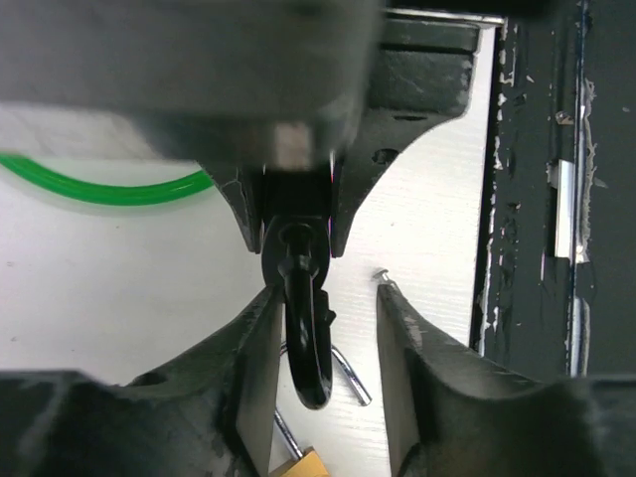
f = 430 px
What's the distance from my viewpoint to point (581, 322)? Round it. Its depth is about 27 centimeters.
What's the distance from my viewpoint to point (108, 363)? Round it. Its depth is about 25 centimeters.
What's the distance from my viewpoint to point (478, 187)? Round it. Its depth is about 29 centimeters.
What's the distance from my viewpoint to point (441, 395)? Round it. Its depth is about 6 centimeters.
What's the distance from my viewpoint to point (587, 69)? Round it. Its depth is about 31 centimeters.
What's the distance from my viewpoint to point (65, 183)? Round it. Its depth is about 26 centimeters.
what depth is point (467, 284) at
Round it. 27 centimeters, roughly.
